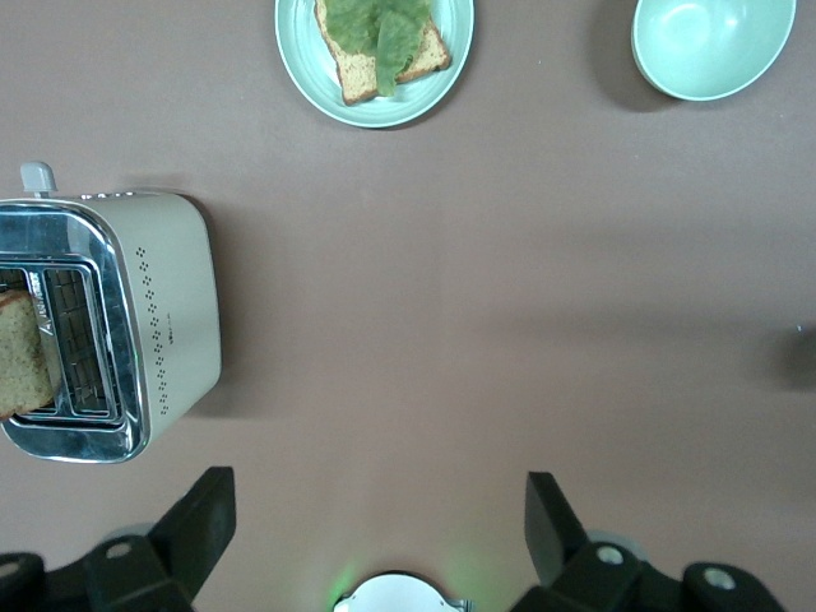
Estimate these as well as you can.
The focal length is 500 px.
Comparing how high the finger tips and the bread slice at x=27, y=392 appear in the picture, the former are lower.
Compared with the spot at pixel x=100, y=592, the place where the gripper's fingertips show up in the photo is higher.
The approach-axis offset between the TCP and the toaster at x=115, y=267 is 26.2 centimetres.
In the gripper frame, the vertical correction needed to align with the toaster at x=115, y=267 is 7.7 centimetres up.
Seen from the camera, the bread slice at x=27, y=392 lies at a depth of 44.8 centimetres.
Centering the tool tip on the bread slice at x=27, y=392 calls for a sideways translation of 34.2 centimetres to the left.
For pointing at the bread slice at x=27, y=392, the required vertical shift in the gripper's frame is down.
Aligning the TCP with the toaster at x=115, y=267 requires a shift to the left.
